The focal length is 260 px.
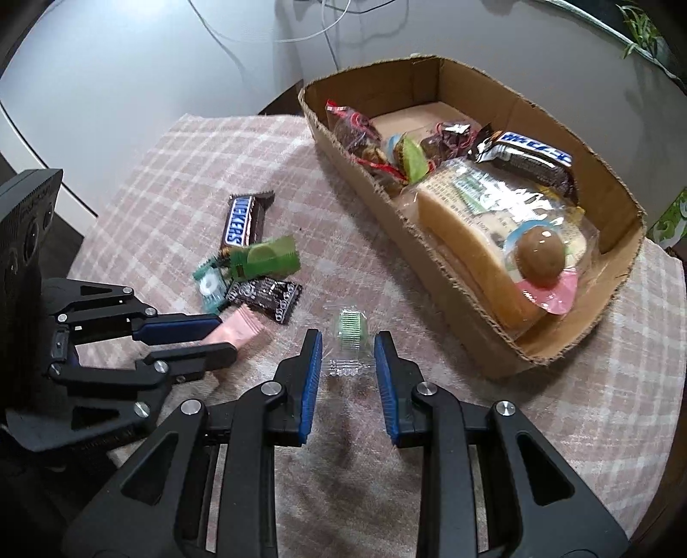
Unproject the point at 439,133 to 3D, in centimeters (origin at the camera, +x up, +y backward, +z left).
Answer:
(10.6, -17.4, -7.2)

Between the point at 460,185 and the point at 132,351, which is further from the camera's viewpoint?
the point at 132,351

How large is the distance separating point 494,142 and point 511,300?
10.4 cm

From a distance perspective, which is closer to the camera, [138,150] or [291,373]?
[291,373]

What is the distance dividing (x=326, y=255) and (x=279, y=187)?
8.6cm

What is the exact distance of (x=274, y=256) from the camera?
173 mm

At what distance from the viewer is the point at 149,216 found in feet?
0.795

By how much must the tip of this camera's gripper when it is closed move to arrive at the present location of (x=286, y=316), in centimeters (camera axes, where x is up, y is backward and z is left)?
(0.7, -3.8, 3.9)

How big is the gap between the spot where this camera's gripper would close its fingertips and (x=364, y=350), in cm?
1.0

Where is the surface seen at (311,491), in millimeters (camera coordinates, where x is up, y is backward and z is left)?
(-130, -115, 20)

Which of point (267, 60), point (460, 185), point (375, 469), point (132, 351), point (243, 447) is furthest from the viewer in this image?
point (267, 60)

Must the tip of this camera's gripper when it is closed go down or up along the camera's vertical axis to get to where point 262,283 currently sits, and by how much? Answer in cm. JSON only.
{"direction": "up", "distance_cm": 2.8}

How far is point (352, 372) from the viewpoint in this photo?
0.125m

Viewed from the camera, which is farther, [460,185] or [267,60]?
[267,60]

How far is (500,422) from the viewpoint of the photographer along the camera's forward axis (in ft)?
0.190

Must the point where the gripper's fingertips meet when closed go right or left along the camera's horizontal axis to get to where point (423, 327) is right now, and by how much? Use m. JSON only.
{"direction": "right", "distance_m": 0.046}

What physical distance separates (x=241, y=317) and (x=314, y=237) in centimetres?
7.8

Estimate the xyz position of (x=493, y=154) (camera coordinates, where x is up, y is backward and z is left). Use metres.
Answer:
(0.073, -0.135, -0.093)

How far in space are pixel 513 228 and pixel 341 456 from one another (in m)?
0.163

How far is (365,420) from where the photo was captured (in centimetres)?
13.3

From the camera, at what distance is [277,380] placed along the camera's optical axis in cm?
8.8

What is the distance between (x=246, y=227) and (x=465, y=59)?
1.847 ft

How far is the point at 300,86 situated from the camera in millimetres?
633

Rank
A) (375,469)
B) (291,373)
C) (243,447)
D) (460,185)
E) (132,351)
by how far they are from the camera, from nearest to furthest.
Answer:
(243,447) → (291,373) → (375,469) → (460,185) → (132,351)

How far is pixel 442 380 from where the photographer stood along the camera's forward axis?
137 mm

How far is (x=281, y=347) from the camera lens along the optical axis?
0.526 feet

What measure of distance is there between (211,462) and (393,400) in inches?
2.47
